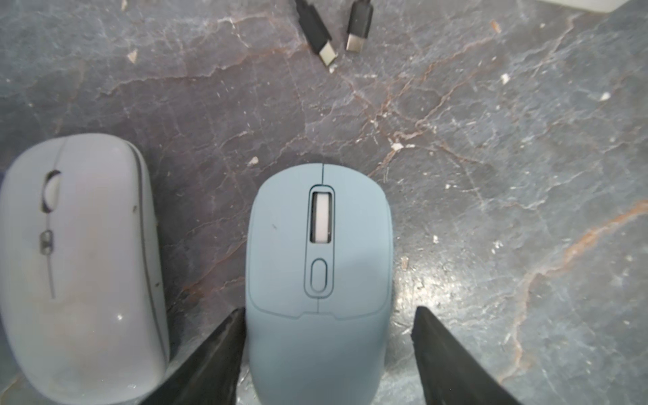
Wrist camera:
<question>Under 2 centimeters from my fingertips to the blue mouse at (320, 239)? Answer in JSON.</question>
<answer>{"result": false}</answer>
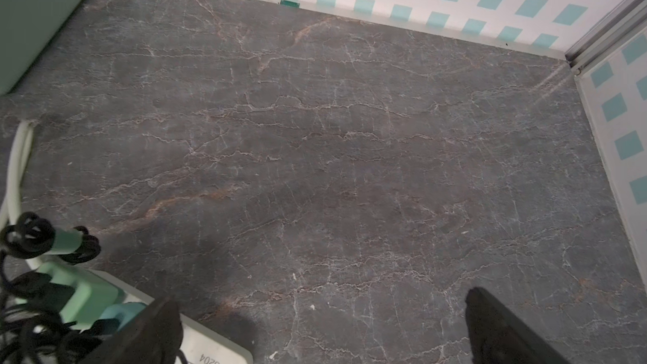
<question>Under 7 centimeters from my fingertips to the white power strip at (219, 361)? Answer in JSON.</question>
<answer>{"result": false}</answer>
